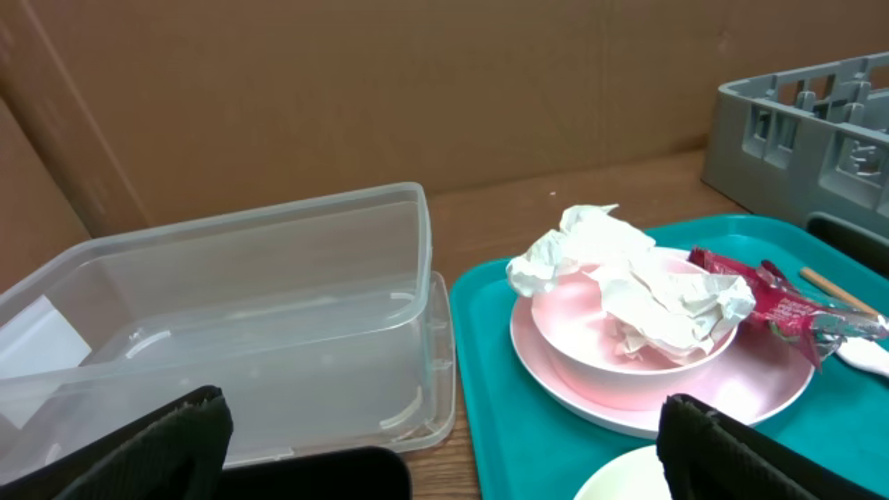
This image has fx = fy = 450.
Tell me: which way should the gripper move sideways to avoid the bowl near (x=621, y=382), left or right?

Left

in the photo, which way should the gripper shift sideways to get in line with the teal plastic serving tray near (x=542, y=449)?

Right

Down or up — which way should the gripper shift in the frame to retreat from the teal plastic serving tray near (x=542, y=449)?

Up

